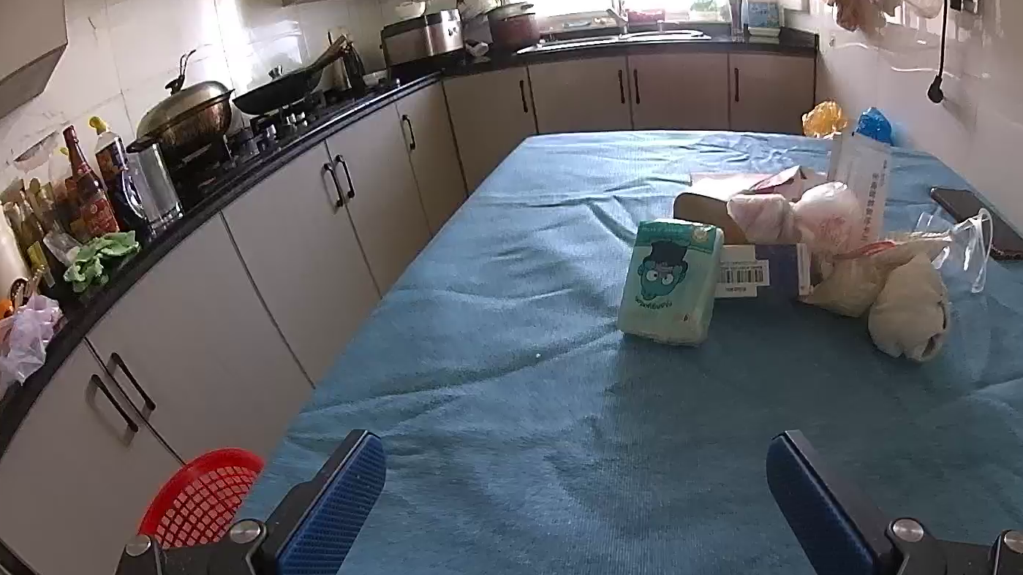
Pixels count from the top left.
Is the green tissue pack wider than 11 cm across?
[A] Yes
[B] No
[B] No

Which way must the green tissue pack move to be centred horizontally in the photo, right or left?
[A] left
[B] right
[A] left

